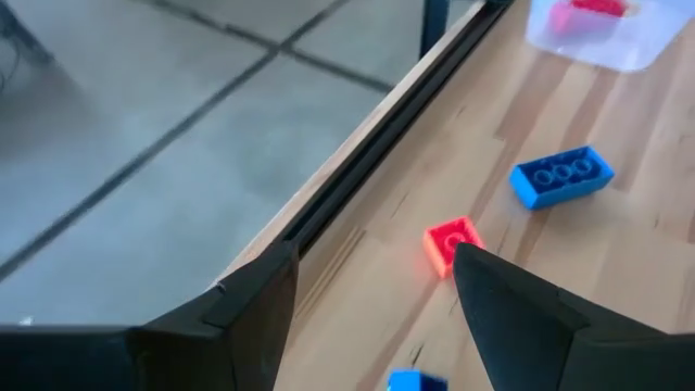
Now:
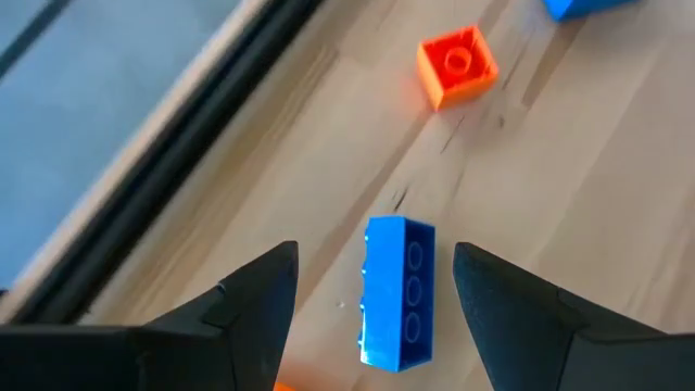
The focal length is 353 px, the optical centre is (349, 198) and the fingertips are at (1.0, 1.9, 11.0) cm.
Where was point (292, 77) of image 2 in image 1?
[330, 250]
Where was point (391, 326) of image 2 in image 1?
out of view
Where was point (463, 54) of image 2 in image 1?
[458, 237]
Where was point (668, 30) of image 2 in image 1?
[617, 216]
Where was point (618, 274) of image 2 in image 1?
out of view
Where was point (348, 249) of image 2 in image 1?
out of view
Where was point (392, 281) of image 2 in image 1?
out of view
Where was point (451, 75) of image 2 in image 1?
[451, 252]
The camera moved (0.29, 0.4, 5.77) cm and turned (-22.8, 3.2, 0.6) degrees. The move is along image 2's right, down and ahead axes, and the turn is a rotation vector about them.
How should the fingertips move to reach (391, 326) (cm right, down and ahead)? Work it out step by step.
In image 1: out of view, so can't triangulate
Estimated depth ~ 14.8 cm
Right of the camera = (x - centre x) * depth / focal length = (391 - 349) * 14.8 / 353 = 1.8 cm
Down from the camera = (y - centre y) * depth / focal length = (326 - 198) * 14.8 / 353 = 5.4 cm
From the fingertips = (right, down, depth) - fingertips = (1.8, 5.4, 14.8) - (1.0, 1.9, 11.0) = (0.8, 3.5, 3.8) cm
Between the fingers? no
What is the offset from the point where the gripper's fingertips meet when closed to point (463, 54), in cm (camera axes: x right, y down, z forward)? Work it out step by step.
In image 1: (458, 237)
Lens distortion: small
With the camera's turn undone = (458, 237) rotated by (22.8, -3.2, -0.6) degrees = (440, 93)
Parallax in y = 93 - 54 = 39 px
Pixels from centre = 93 - 198 = -105 px
Depth = (focal length * move down - pixels from centre * move ahead) / parallax = (353 * 0.4 - (-105) * 5.77) / 39 = (141.2 - (-605.85)) / 39 = 747.05 / 39 = 19.2 cm
Right of the camera = (x - centre x) * depth / focal length = (463 - 349) * 19.2 / 353 = 6.2 cm
Down from the camera = (y - centre y) * depth / focal length = (54 - 198) * 19.2 / 353 = -7.8 cm
From the fingertips = (right, down, depth) - fingertips = (6.2, -7.8, 19.2) - (1.0, 1.9, 11.0) = (5.2, -9.7, 8.2) cm
Between the fingers? no
